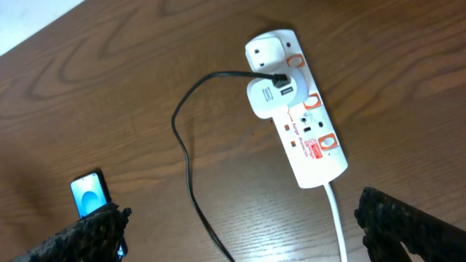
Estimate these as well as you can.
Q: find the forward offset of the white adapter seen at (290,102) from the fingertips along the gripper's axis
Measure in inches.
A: 7.4 in
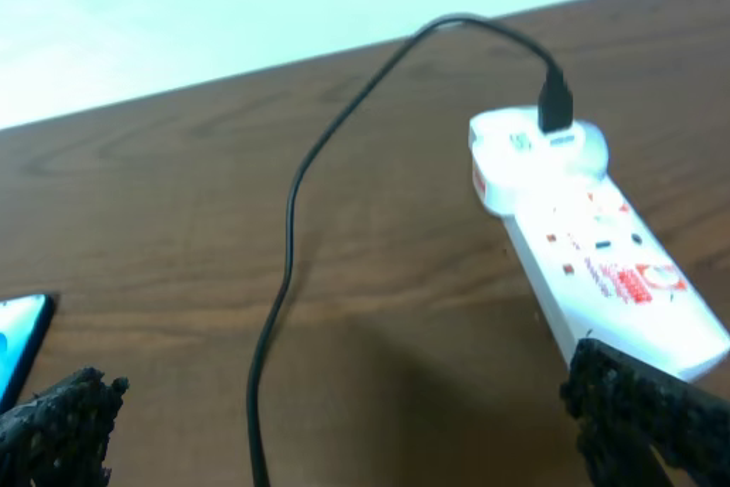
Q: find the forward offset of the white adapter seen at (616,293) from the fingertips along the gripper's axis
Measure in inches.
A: 4.5 in
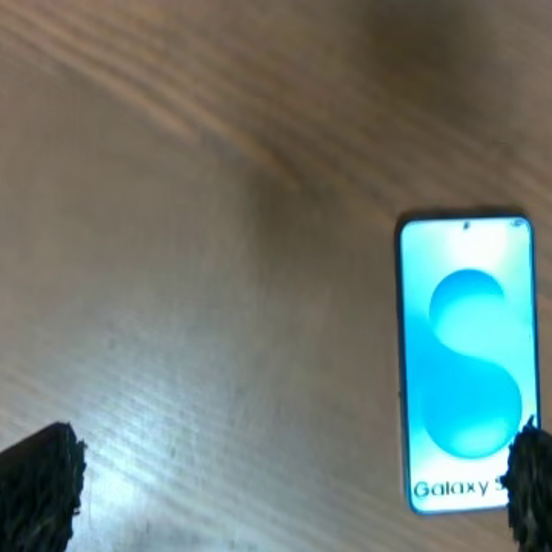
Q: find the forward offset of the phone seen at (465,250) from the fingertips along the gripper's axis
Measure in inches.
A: 6.8 in
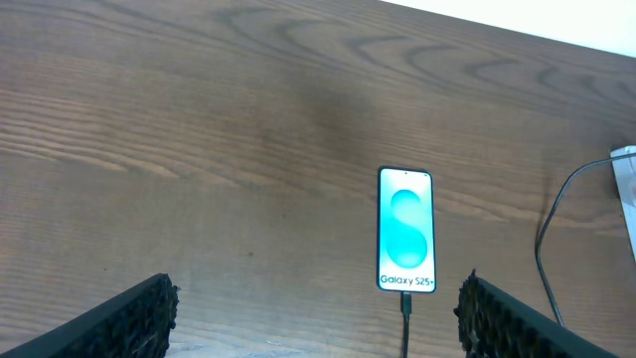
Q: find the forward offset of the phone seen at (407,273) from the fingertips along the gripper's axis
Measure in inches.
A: 9.3 in
